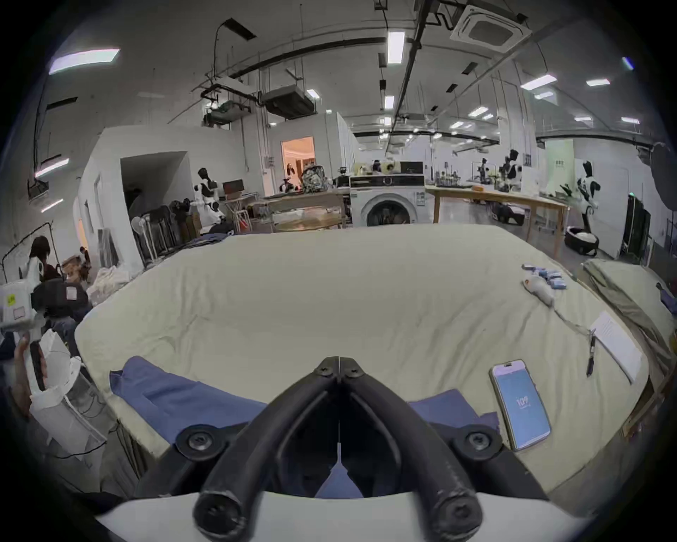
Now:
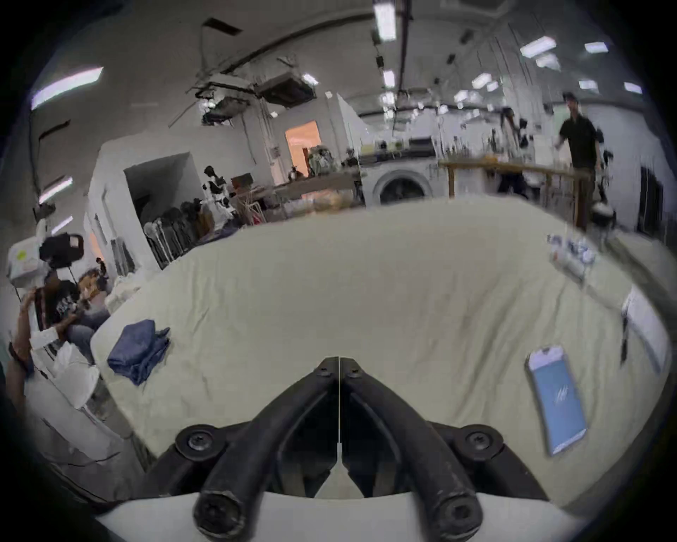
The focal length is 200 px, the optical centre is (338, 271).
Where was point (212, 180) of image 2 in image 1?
[204, 182]
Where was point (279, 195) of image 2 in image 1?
[268, 206]
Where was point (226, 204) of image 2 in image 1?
[215, 208]
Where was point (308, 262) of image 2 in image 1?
[298, 275]
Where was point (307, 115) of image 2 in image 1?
[305, 130]
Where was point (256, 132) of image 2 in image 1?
[253, 140]
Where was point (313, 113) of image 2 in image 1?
[311, 128]
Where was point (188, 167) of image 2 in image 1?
[183, 166]
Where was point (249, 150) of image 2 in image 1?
[244, 157]
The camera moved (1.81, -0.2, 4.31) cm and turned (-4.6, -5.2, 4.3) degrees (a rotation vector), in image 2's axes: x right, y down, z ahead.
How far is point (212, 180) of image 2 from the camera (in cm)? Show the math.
Match in image 1: (204, 182)
Lens distortion: too large to triangulate
Depth ≈ 316.5 cm
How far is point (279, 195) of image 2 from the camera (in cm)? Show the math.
Match in image 1: (268, 206)
Lens distortion: small
Corrected for the turn = (268, 206) rotated by (4.6, 5.2, -4.3) degrees = (281, 195)
Parallax in x = 281 − 279 = 2 px, too small to triangulate
Depth ≈ 172.9 cm
